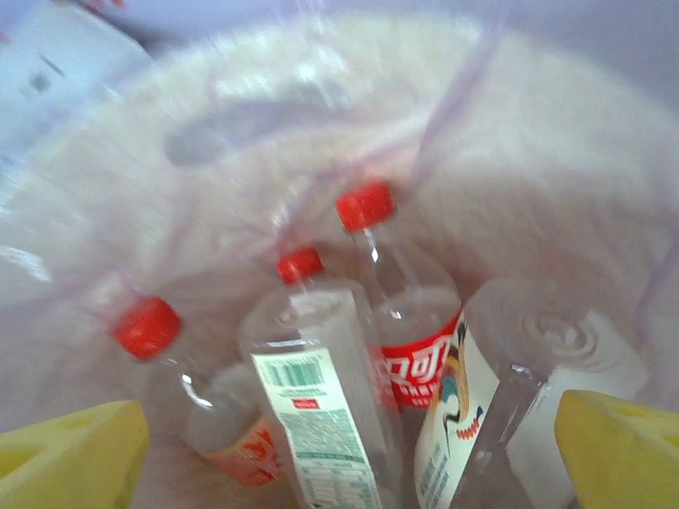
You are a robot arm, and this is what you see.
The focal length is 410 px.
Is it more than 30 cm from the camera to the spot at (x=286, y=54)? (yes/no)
No.

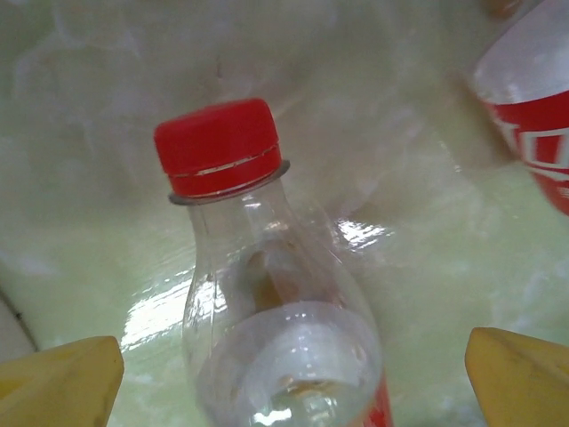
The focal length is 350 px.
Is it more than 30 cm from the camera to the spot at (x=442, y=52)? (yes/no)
No.

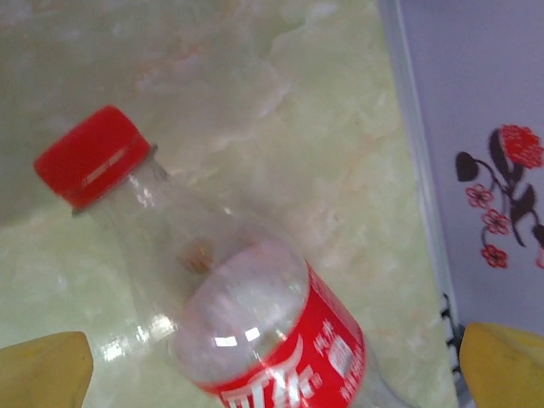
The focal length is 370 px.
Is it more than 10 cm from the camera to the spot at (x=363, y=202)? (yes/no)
Yes.

